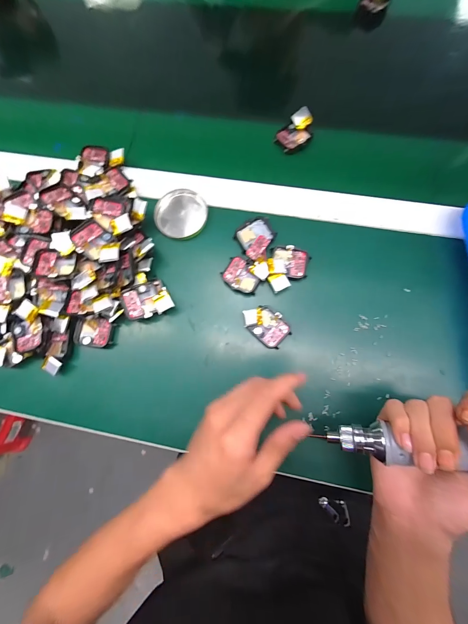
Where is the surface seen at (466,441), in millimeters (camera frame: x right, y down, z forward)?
(171, 96, 198)

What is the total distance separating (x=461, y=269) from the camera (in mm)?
295

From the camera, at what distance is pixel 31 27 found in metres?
0.90

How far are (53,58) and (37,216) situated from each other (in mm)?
1169

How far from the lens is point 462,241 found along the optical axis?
0.987 ft

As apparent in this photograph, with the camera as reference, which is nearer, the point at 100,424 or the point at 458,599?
the point at 100,424

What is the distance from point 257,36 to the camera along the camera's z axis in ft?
2.11

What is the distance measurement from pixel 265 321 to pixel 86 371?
0.22m

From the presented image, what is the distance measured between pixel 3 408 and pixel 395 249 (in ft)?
1.66

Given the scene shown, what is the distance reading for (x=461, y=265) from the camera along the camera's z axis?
0.30 meters

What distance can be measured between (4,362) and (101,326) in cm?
12.0

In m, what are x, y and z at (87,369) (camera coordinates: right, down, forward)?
(-0.176, 0.070, 0.324)

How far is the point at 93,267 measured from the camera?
29.6cm

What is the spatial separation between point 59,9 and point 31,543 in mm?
1883

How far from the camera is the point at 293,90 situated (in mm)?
786

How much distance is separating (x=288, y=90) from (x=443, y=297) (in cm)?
80.1

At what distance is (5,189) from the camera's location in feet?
1.10

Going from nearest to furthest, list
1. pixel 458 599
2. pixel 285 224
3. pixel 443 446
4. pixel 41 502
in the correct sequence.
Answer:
pixel 443 446 < pixel 285 224 < pixel 458 599 < pixel 41 502

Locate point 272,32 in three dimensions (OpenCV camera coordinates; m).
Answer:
(0.091, -0.658, 0.634)

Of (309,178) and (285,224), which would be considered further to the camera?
(309,178)

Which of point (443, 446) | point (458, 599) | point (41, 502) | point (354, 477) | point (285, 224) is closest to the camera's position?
point (443, 446)

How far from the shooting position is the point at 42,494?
0.99m

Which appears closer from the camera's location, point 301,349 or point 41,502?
point 301,349
